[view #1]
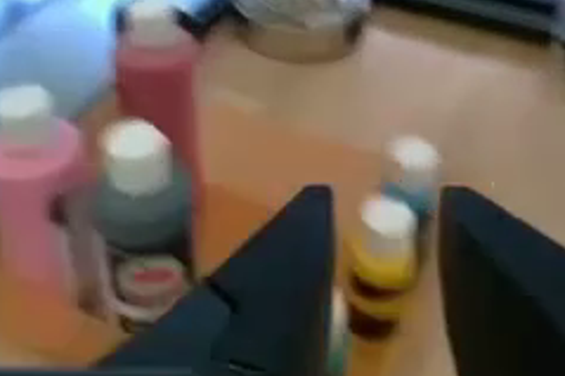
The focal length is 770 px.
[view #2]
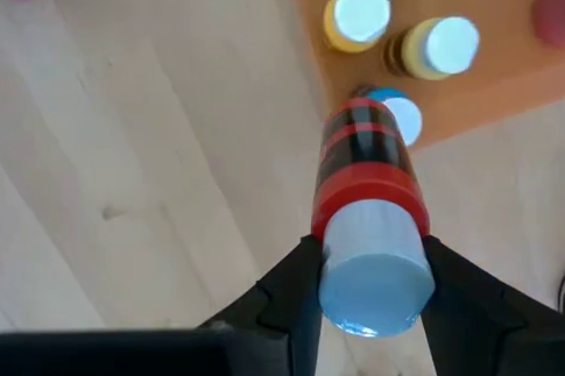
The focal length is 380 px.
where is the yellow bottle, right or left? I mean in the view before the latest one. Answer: Right.
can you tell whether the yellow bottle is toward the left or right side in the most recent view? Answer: Right.
